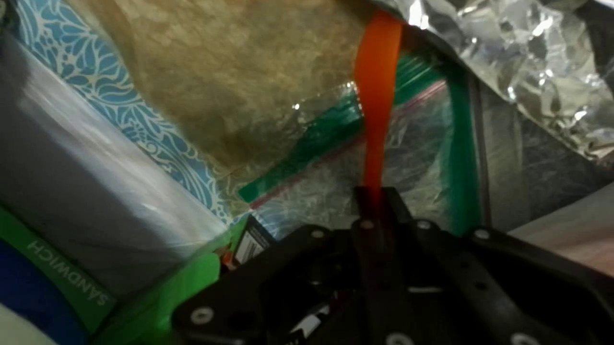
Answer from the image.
Along the viewing direction, how far away is the spot at <139, 223>? Use millimeters. No need to be exact. Tell me briefly. Roughly 199 mm.
Depth of the spot at <206, 75> from the viewer? Use millimeters. No need to be exact. Tell me briefly. About 165 mm.
Estimate the distance from the camera to the spot at <85, 94>. Use millimeters. No need to be exact. Tell me briefly. Roughly 172 mm from the viewpoint.
